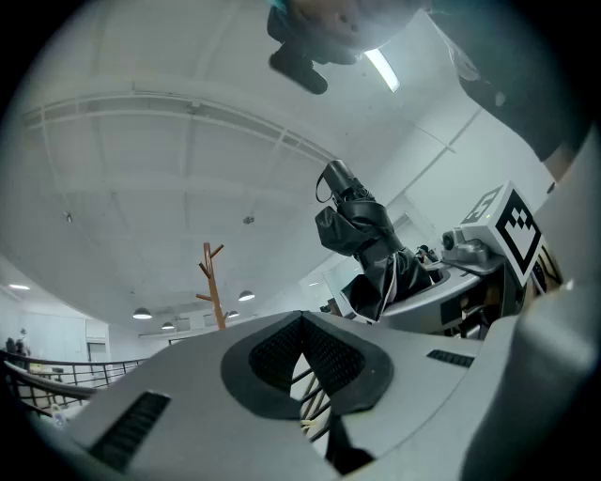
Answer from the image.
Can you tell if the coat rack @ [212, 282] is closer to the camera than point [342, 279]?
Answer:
Yes.
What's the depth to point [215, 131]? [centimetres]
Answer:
It's 155.4 centimetres away.
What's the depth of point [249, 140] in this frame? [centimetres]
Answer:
Looks like 189.2 centimetres.
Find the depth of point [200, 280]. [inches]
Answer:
Roughly 176.5 inches from the viewpoint.
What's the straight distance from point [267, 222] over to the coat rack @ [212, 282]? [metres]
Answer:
Close to 3.163 metres.
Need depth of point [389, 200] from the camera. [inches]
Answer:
Around 95.7 inches.
